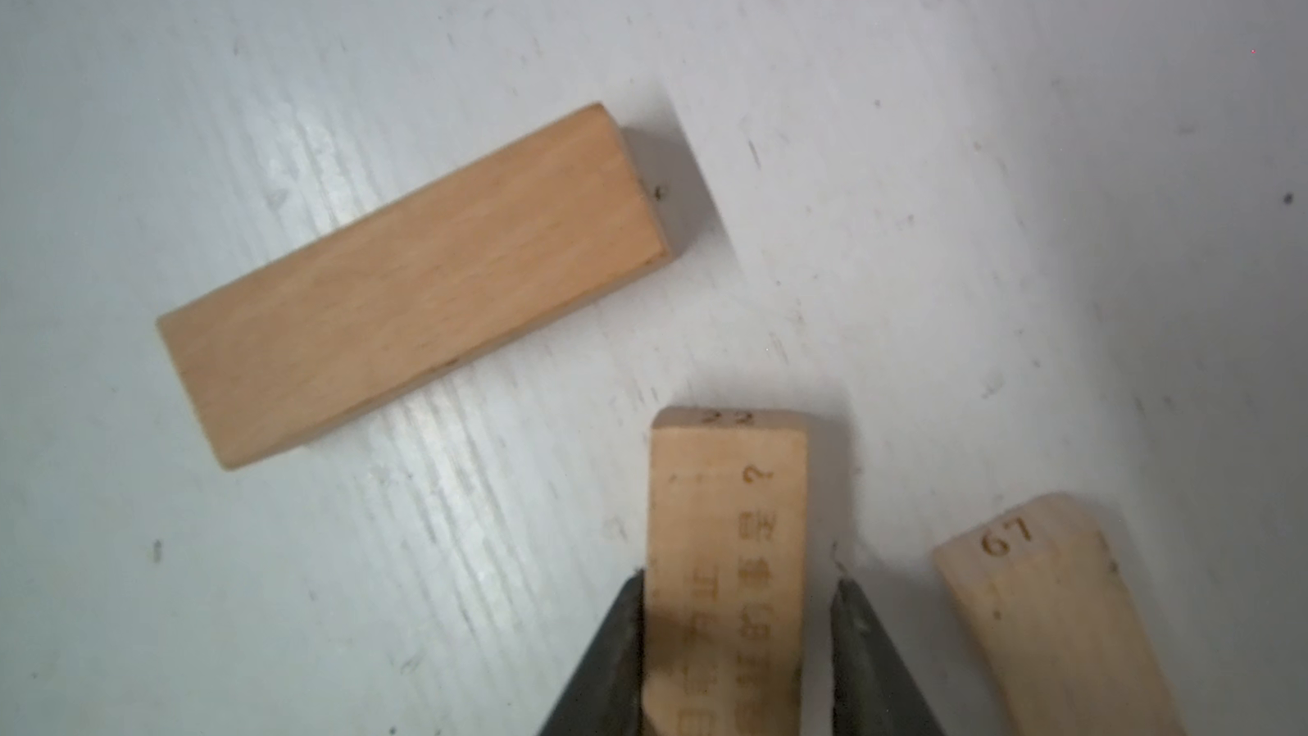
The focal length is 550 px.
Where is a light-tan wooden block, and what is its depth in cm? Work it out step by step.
Position in the image: (535, 229)
Opposite edges: (191, 399), (637, 179)
Apparent span = √((637 - 191)² + (399 - 179)²) = 497 px
Physical span ≈ 7.3 cm
Distance = focal length · physical span / apparent span = 550 · 7.3 / 497 = 8.1 cm
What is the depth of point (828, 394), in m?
0.097
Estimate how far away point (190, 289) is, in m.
0.099
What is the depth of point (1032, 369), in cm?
10.1
